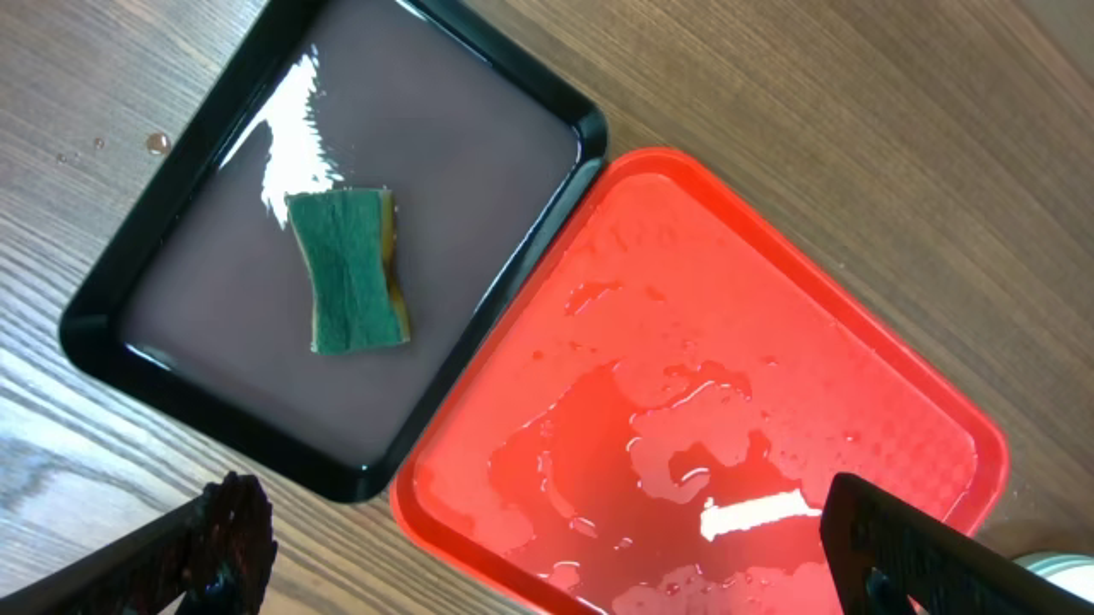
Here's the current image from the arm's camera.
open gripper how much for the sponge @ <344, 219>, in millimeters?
~44 mm
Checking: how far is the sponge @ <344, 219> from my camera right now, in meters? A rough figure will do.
~0.30 m
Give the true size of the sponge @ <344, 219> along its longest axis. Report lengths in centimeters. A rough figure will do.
~9 cm
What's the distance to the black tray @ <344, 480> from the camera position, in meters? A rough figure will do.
~0.33 m
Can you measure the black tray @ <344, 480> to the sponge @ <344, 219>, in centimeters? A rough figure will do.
~16 cm
